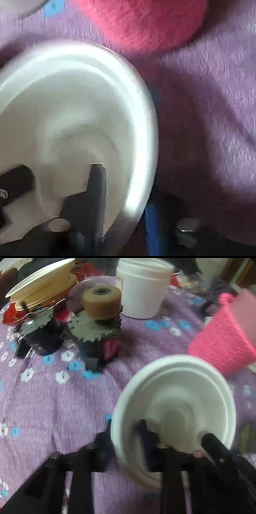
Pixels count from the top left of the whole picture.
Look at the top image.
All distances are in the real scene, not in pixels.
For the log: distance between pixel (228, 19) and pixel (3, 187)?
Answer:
About 16.4 centimetres
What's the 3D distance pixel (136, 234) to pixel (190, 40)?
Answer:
About 11.6 centimetres
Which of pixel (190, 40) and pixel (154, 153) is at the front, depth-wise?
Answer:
Pixel (154, 153)
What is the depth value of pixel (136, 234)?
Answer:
About 14.1 centimetres
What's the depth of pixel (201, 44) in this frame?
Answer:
About 15.4 centimetres
